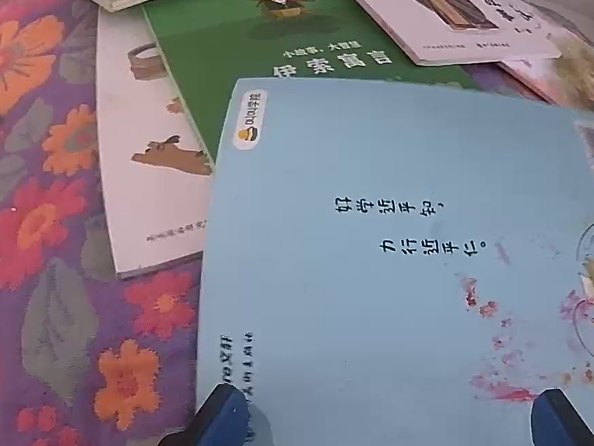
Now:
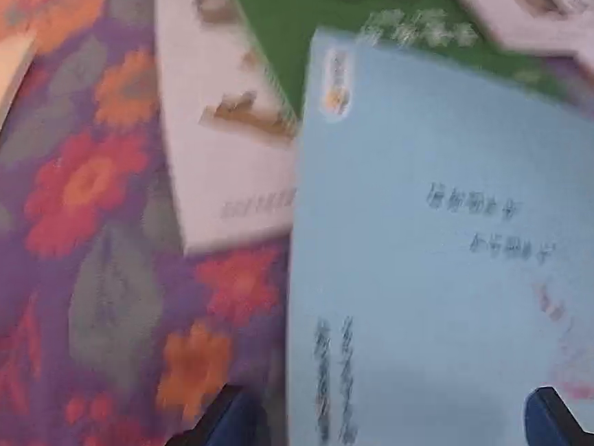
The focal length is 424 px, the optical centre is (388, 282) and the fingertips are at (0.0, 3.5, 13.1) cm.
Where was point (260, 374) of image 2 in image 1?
[180, 383]
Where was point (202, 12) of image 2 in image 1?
[134, 67]
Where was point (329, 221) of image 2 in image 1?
[239, 242]
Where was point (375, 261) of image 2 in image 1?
[283, 274]
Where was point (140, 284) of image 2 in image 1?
[79, 309]
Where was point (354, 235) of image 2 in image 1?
[263, 253]
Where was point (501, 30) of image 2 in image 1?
[418, 48]
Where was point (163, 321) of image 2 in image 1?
[97, 341]
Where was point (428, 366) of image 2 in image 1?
[339, 368]
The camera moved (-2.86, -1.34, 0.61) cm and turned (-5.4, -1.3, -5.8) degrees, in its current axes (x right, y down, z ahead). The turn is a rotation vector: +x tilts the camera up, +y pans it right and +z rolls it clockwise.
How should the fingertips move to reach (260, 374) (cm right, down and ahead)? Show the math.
In image 1: (180, 383)
Lens distortion: too large to triangulate
Depth: about 12.2 cm
Right of the camera: about -3.9 cm
Down from the camera: about 2.8 cm
Offset = (right, down, depth) - fingertips = (-3.9, 2.8, 12.2) - (0.0, 3.5, 13.1) = (-3.9, -0.7, -0.9) cm
Would the fingertips close on that exact spot? maybe
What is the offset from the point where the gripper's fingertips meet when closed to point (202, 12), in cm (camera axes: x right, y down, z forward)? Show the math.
In image 1: (134, 67)
Lens distortion: too large to triangulate
Depth: about 16.0 cm
Right of the camera: about -9.0 cm
Down from the camera: about -13.1 cm
Offset = (right, down, depth) - fingertips = (-9.0, -13.1, 16.0) - (0.0, 3.5, 13.1) = (-9.0, -16.6, 2.9) cm
Would the fingertips close on that exact spot? no
